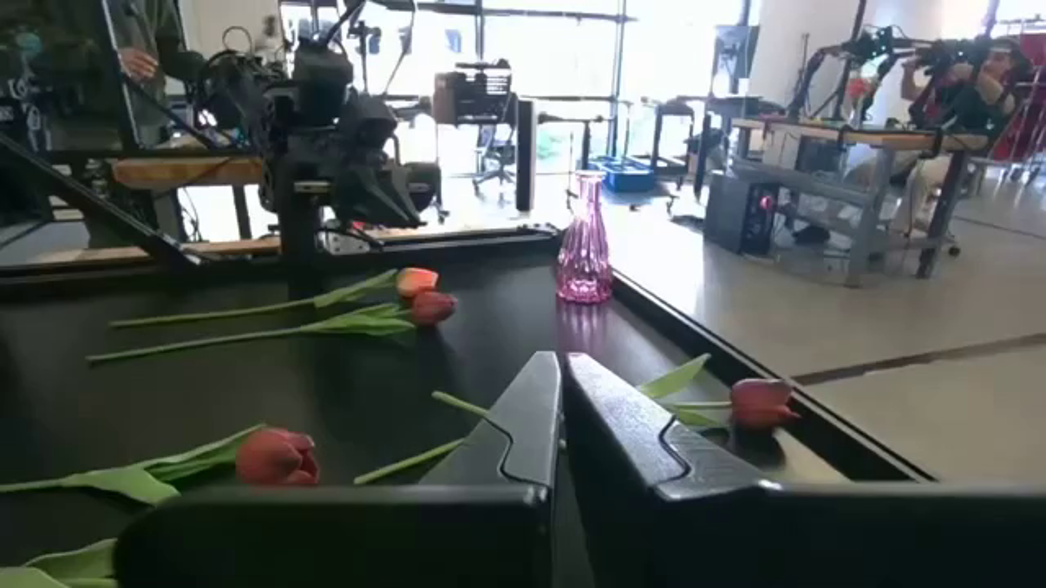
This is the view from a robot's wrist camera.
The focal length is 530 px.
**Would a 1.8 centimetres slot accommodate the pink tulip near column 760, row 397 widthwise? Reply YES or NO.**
NO

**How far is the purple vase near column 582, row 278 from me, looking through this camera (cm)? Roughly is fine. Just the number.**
61

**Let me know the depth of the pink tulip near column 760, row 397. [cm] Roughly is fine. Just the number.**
39

